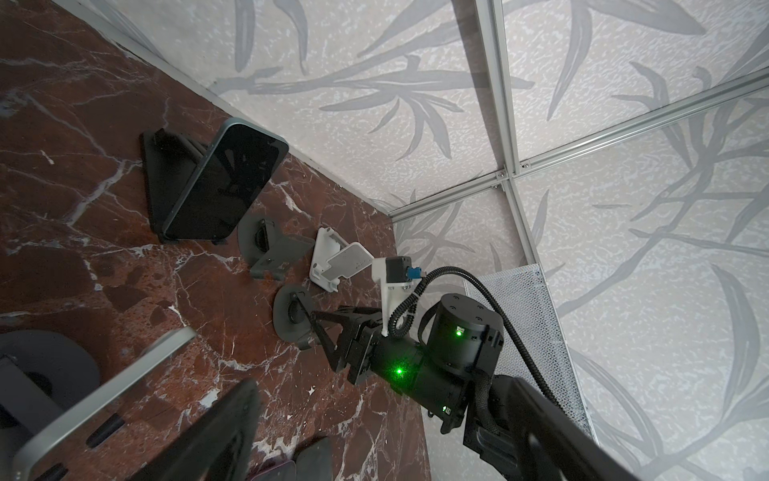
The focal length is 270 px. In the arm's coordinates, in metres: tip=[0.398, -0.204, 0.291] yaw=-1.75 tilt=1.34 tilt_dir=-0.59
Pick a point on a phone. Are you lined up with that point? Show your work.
Phone: at (244, 156)
Spot straight below the gripper: (67, 431)
Error right in the picture ≈ -0.015 m (as if seen from straight overhead; perspective puts the point's pixel right of the landing spot)
Error up in the picture ≈ 0.205 m
Picture right, in the arm's axes = (cos(yaw), sin(yaw)) = (cos(-1.75), sin(-1.75)) = (-0.178, -0.984)
Picture up, in the arm's axes = (-sin(yaw), cos(yaw)) = (0.984, -0.178)
Move = error right * picture right + error up * picture up = -0.015 * (-0.178, -0.984) + 0.205 * (0.984, -0.178) = (0.204, -0.022) m
Target = tip + move = (0.398, -0.204) + (0.204, -0.022) = (0.602, -0.226) m
Distance to move = sqrt(0.204^2 + (-0.022)^2) = 0.205 m
Lined up (within 0.02 m)? 0.205 >= 0.02, so no
